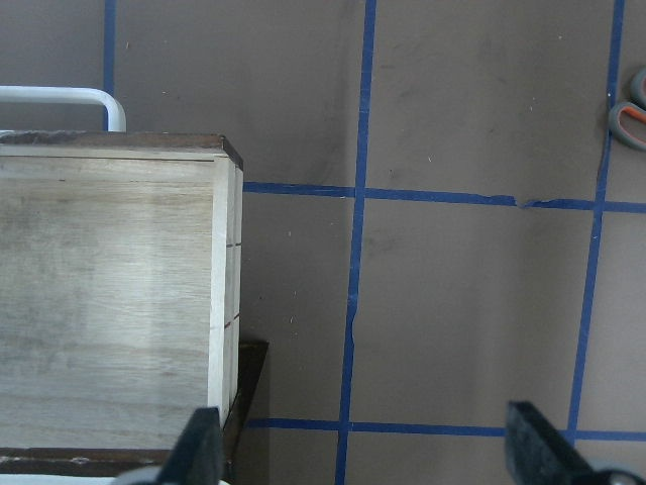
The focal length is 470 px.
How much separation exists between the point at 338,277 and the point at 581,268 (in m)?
0.245

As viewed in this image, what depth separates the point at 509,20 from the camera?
44.2cm

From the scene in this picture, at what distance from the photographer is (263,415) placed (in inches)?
18.87

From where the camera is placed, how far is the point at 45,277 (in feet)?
1.115

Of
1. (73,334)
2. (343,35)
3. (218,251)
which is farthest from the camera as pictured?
(343,35)

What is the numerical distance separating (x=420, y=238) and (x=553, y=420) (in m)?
0.239

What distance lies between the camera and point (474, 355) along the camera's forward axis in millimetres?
478

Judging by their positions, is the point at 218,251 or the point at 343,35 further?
the point at 343,35

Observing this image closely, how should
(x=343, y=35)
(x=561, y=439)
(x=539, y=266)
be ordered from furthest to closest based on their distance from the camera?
(x=539, y=266), (x=343, y=35), (x=561, y=439)

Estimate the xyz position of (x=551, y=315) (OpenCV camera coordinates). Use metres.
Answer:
(0.230, 0.072, 0.475)

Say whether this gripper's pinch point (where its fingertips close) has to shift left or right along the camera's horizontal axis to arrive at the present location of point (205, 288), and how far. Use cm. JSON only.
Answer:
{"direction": "left", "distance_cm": 9.9}

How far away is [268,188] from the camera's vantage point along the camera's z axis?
455mm

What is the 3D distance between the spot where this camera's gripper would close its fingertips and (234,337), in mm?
190

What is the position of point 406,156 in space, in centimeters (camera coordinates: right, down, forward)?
(7.9, -8.5, 45.4)

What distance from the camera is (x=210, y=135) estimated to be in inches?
10.97

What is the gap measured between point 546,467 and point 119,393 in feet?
1.015

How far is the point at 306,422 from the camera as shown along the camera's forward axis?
1.579 ft

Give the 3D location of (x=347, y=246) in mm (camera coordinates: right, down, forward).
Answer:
(23, 2, 463)

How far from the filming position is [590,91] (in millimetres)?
451

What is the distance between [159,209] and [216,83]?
163 millimetres

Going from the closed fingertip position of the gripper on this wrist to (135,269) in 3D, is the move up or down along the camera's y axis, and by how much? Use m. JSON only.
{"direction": "up", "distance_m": 0.040}

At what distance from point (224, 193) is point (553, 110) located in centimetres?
33.8

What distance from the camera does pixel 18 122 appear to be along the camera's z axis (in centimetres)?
44.4

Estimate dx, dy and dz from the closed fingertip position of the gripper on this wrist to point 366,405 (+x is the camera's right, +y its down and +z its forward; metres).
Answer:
(0.031, 0.108, 0.320)

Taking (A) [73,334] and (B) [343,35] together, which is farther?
(B) [343,35]

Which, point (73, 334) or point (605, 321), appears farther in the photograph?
point (605, 321)

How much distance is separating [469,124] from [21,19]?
1.422 feet
